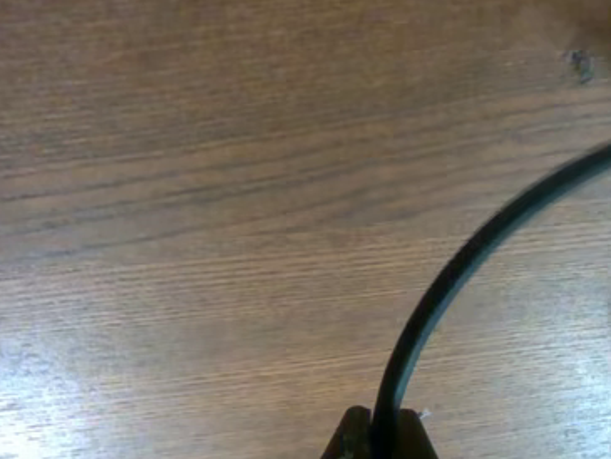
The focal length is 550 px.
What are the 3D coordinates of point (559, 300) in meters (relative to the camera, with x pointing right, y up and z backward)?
(0.104, -0.029, -0.208)

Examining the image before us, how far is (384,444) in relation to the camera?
0.253ft

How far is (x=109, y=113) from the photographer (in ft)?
0.615

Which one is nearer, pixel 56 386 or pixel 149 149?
pixel 149 149

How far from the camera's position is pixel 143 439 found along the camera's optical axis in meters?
0.233

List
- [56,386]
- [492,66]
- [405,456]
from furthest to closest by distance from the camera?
[56,386] > [492,66] > [405,456]

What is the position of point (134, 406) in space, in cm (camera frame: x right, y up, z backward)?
(-6.7, -7.1, -22.8)

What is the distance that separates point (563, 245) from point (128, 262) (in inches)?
6.40

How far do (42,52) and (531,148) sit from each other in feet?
0.532

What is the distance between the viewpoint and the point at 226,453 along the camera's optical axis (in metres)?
0.236

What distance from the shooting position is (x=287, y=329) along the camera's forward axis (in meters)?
0.214

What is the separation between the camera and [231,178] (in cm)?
19.4

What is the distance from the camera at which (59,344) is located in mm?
218

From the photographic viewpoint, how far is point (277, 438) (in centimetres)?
23.3

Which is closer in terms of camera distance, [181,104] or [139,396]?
[181,104]

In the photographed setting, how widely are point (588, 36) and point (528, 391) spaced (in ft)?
0.479

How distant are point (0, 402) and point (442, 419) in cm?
17.6

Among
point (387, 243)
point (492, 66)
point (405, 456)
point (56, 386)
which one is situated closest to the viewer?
point (405, 456)

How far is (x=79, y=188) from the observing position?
0.645 ft

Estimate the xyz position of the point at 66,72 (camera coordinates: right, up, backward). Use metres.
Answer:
(-0.073, 0.048, -0.184)

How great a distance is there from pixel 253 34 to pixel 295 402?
142 mm

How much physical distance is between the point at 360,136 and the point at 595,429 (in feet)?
0.573

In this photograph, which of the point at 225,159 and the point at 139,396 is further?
the point at 139,396
